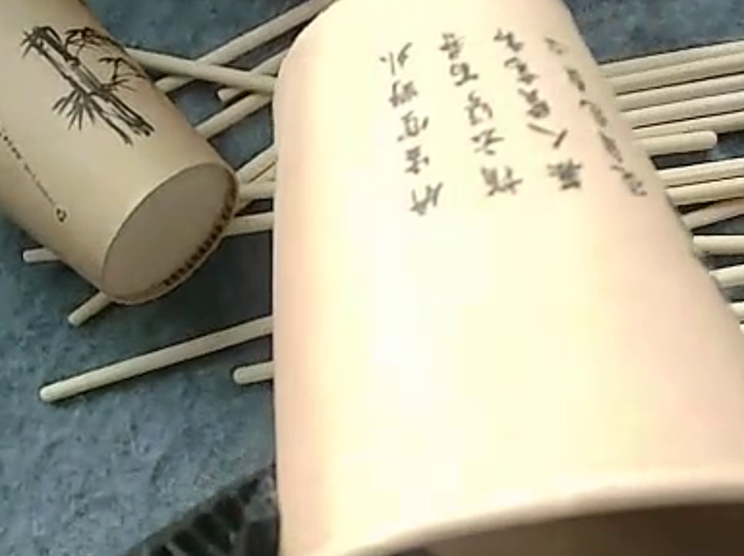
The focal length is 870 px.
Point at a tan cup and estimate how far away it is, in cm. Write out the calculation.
Pixel: (8, 85)
Edges: (2, 208), (127, 55)
Apparent size = √((127 - 2)² + (208 - 55)²) = 198 px
Real size ≈ 5.8 cm
Depth = focal length × real size / apparent size = 870 × 5.8 / 198 = 25.5 cm
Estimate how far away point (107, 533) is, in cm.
29.5
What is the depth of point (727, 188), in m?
0.255
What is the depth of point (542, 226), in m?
0.109
